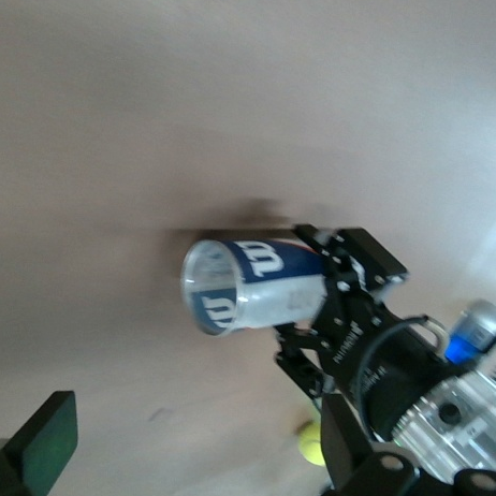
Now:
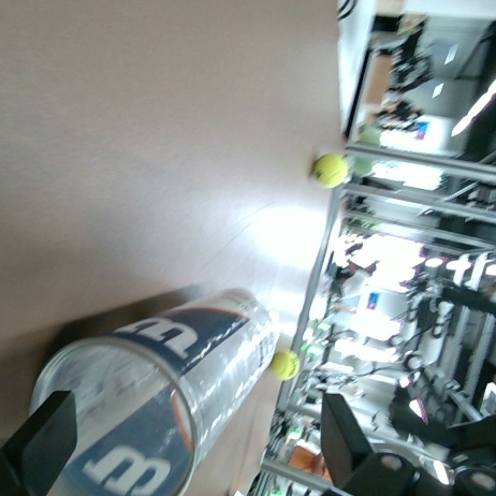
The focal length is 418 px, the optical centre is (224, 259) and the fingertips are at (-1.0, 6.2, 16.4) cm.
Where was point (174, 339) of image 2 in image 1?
[261, 263]
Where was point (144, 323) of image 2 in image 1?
[255, 245]
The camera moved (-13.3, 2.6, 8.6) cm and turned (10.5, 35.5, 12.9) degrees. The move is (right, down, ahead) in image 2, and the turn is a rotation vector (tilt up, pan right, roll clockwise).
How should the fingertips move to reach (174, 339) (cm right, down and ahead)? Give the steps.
Same point in image 1: (261, 263)
Lens distortion: small
With the camera's turn undone = (261, 263) rotated by (-10.5, -35.5, -12.9) degrees = (-12, 373)
Parallax in x = -12 - 174 = -186 px
Pixels from centre = -12 - 224 = -236 px
Depth = (focal length * move right - pixels from centre * move ahead) / parallax = (418 * (-13.3) - (-236) * 8.6) / (-186) = (-5559.4 - (-2029.6)) / (-186) = -3529.8 / (-186) = 19.0 cm
Right of the camera = (x - centre x) * depth / focal length = (174 - 224) * 19.0 / 418 = -2.3 cm
Down from the camera = (y - centre y) * depth / focal length = (339 - 259) * 19.0 / 418 = 3.6 cm
Offset = (right, down, depth) - fingertips = (-2.3, 3.6, 19.0) - (-1.0, 6.2, 16.4) = (-1.3, -2.6, 2.6) cm
If I closed now, would that point be between the fingertips? no
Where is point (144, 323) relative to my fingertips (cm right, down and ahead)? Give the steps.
Same point in image 1: (255, 245)
Lens distortion: small
With the camera's turn undone = (255, 245) rotated by (-10.5, -35.5, -12.9) degrees = (-24, 354)
Parallax in x = -24 - 144 = -168 px
Pixels from centre = -24 - 224 = -248 px
Depth = (focal length * move right - pixels from centre * move ahead) / parallax = (418 * (-13.3) - (-248) * 8.6) / (-168) = (-5559.4 - (-2132.8)) / (-168) = -3426.6 / (-168) = 20.4 cm
Right of the camera = (x - centre x) * depth / focal length = (144 - 224) * 20.4 / 418 = -3.9 cm
Down from the camera = (y - centre y) * depth / focal length = (323 - 259) * 20.4 / 418 = 3.1 cm
Offset = (right, down, depth) - fingertips = (-3.9, 3.1, 20.4) - (-1.0, 6.2, 16.4) = (-2.9, -3.1, 4.0) cm
If I closed now, would that point be between the fingertips? no
